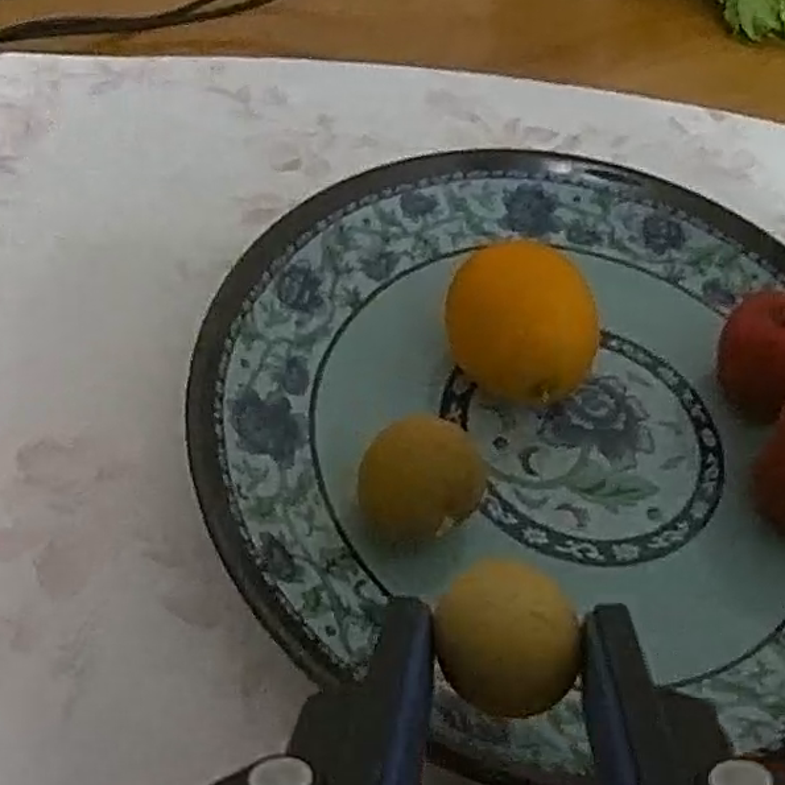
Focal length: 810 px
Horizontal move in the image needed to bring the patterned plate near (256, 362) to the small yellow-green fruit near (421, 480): right.
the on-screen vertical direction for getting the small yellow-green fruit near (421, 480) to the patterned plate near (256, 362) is up
